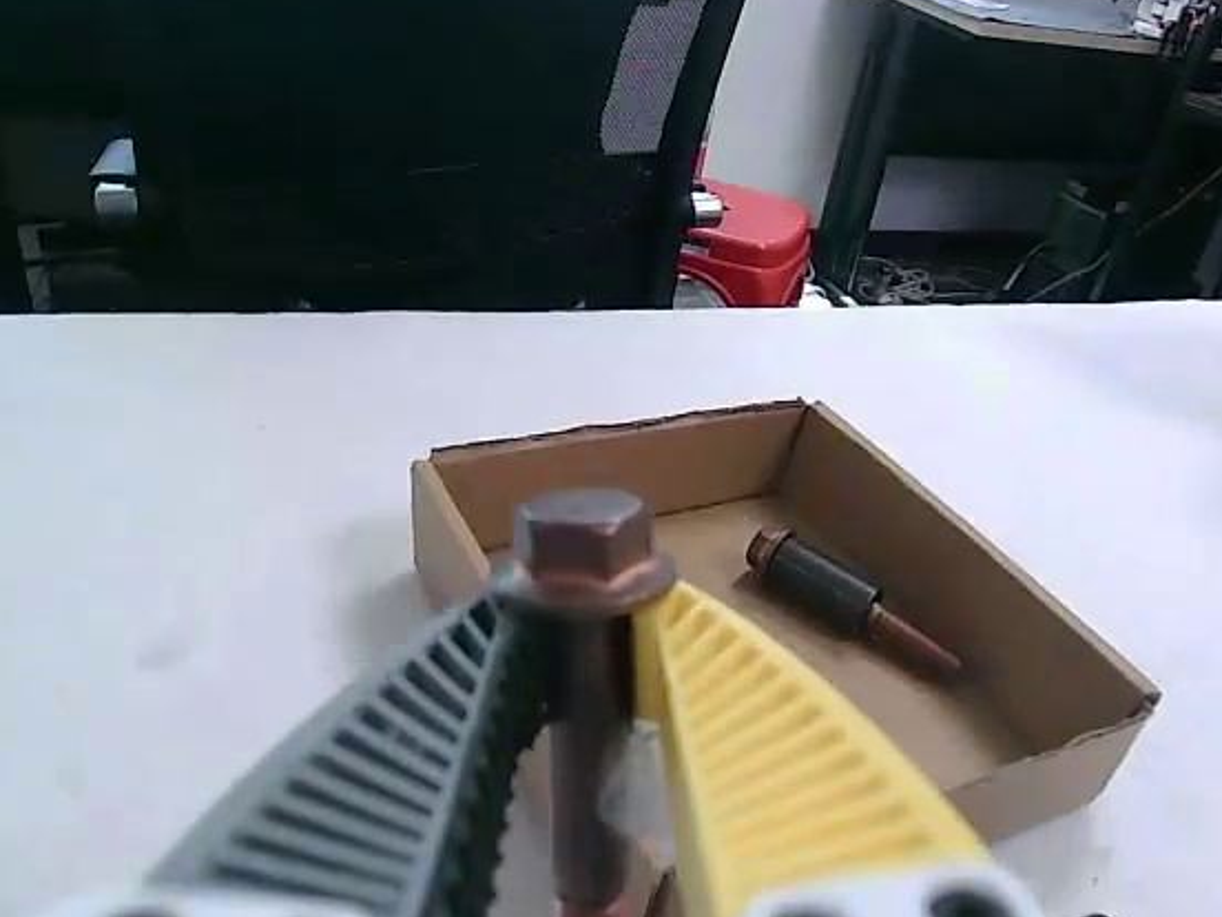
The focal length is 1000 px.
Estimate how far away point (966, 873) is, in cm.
8.0
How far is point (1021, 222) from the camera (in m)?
2.167
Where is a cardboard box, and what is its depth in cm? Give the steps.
Position in the image: (1021, 740)
Edge pixels: (482, 443), (1142, 723)
Size in pixels = sqrt((1142 - 482)**2 + (723 - 443)**2) = 717 px
True size ~ 20.0 cm
Distance = focal length * true size / size in pixels = 1000 * 20.0 / 717 = 27.9 cm
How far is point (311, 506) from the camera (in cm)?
34.6
